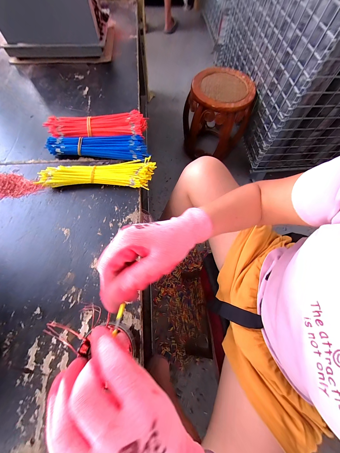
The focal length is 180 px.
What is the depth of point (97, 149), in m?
0.454
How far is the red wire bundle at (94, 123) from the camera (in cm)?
49.0
